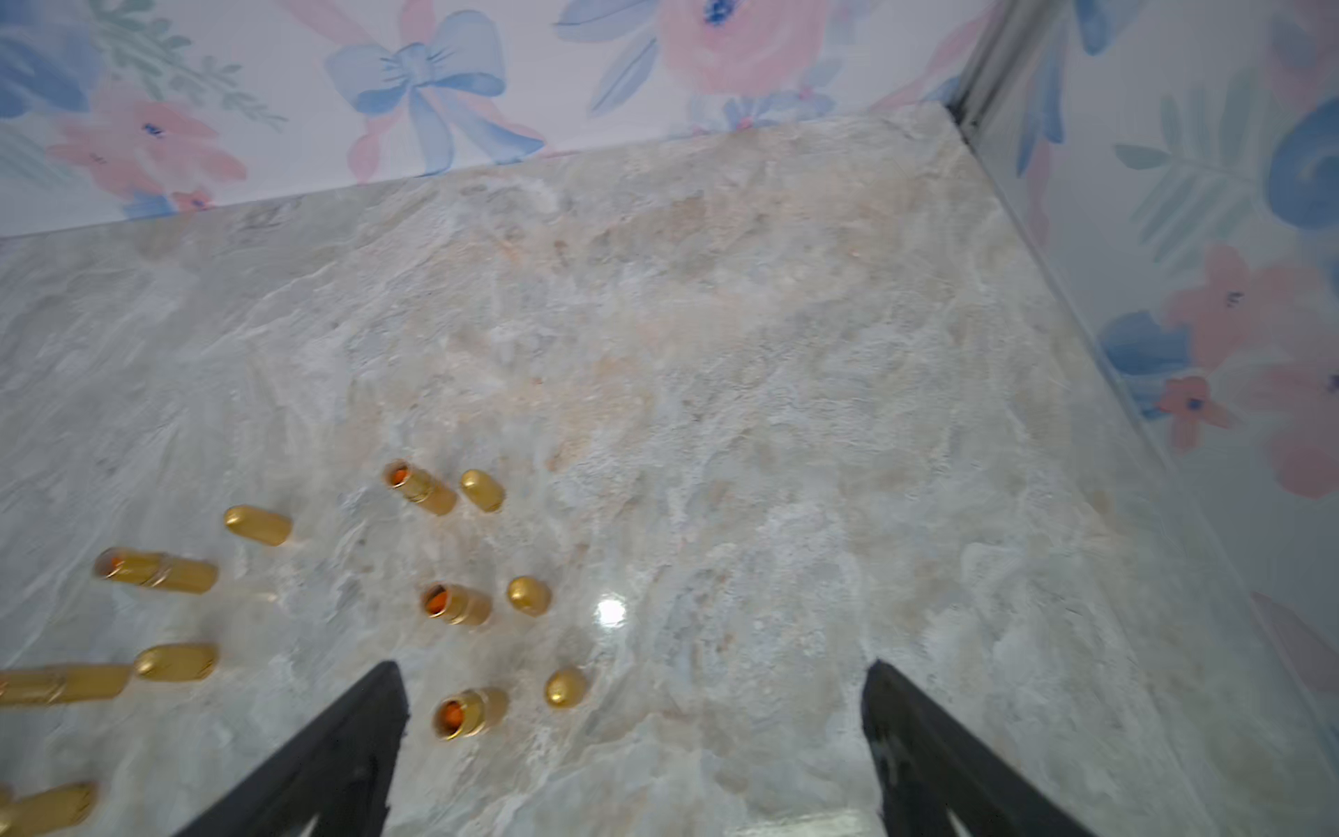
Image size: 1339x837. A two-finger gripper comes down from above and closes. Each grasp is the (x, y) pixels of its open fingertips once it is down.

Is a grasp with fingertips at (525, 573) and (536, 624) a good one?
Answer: Yes

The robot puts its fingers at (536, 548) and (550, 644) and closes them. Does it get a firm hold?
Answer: Yes

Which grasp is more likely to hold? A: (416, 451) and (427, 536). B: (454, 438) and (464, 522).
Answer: A

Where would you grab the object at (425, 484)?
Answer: [[404, 520], [446, 464]]

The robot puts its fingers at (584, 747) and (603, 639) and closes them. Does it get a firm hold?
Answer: No

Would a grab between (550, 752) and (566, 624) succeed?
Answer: Yes

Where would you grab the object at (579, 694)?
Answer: [[566, 647], [575, 727]]

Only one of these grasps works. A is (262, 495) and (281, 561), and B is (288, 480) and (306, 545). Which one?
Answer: A

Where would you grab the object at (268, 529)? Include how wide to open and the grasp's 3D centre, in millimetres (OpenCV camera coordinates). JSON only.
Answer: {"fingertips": [[253, 559], [287, 498]], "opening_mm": 39, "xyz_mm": [-246, 68, 312]}

